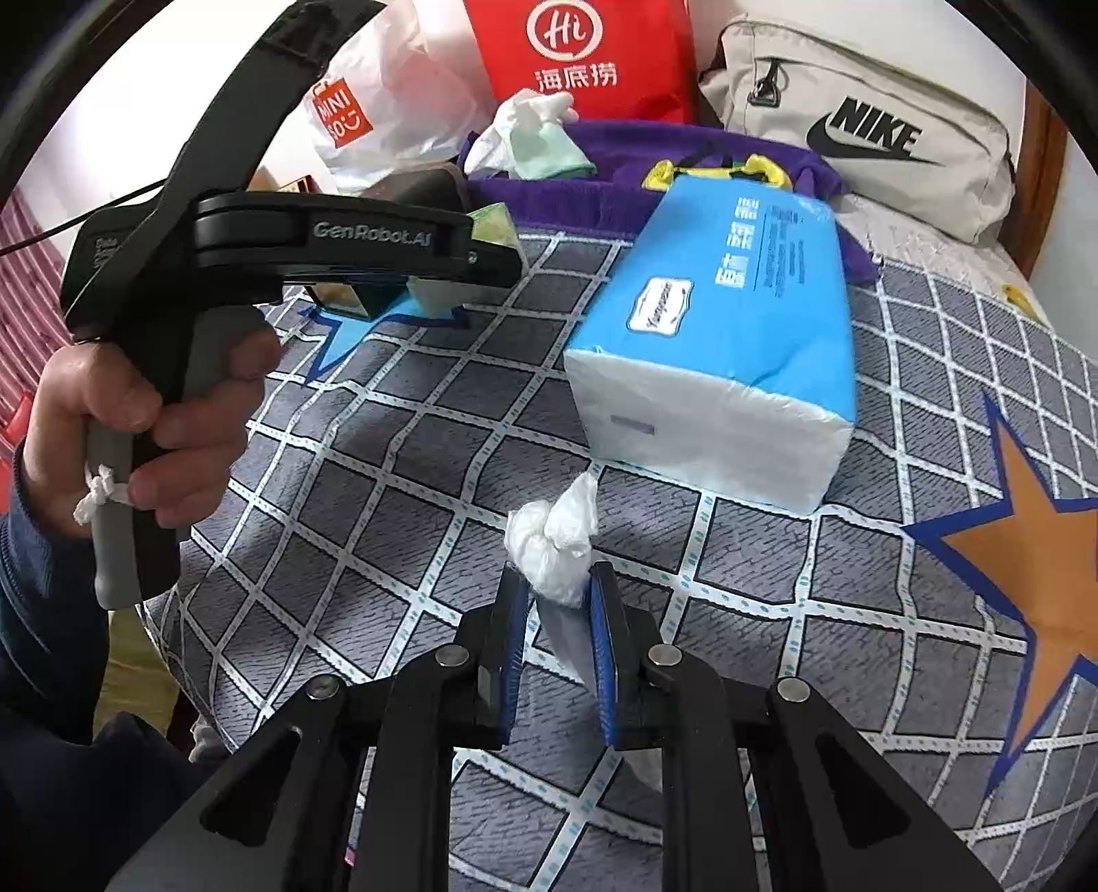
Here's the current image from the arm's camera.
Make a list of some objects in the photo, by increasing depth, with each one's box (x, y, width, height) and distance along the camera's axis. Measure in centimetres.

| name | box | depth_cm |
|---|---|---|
| blue tissue pack | [565, 176, 291, 337] | 10.7 |
| purple fabric | [469, 121, 410, 162] | 22.7 |

